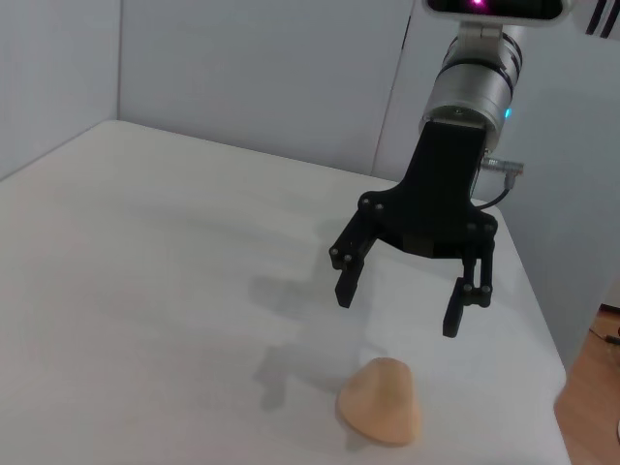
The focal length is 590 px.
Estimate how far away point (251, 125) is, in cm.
86.6
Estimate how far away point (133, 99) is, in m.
0.88
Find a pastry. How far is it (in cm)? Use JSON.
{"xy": [384, 399], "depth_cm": 41.7}
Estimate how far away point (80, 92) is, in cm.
74.7
